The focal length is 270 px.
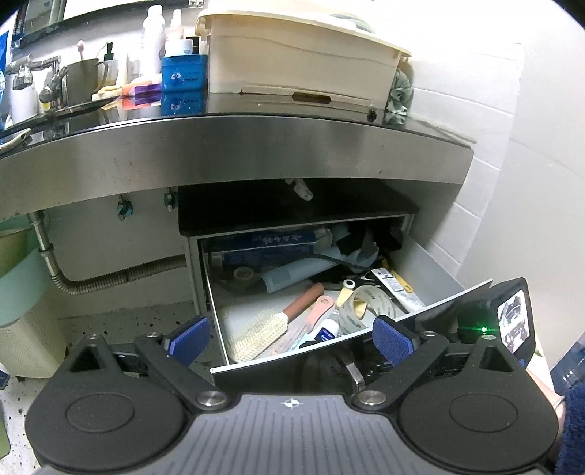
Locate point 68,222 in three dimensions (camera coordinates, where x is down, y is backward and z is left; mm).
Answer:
(-101, -633, 704)

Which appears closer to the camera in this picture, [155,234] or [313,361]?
[313,361]

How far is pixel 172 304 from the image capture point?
99.1 cm

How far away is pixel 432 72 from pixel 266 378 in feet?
2.011

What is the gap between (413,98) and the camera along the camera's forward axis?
0.489 metres

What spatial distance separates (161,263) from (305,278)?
16.78 inches

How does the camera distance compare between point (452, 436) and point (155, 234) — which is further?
point (155, 234)

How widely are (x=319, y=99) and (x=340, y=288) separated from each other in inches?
14.33

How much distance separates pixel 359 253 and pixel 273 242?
172mm

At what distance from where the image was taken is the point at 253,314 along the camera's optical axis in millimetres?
443

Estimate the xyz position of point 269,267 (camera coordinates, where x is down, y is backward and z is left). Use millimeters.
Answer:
(24, -512, 47)

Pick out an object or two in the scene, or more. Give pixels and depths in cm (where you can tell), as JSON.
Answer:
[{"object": "grey mug", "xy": [82, 79]}, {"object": "blue tin", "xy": [185, 73], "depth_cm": 41.5}, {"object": "flexible drain hose", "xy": [121, 276], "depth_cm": 60.0}, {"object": "clear tape roll", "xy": [366, 305]}, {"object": "drawer", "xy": [435, 272], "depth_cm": 47.2}, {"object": "blue tube", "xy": [289, 278], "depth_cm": 49.2}]

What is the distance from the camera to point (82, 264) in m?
0.730

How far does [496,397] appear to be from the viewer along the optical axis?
50 millimetres

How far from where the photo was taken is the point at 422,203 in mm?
532

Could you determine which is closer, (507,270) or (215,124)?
(215,124)

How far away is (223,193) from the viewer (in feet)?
1.505

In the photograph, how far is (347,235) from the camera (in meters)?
0.542
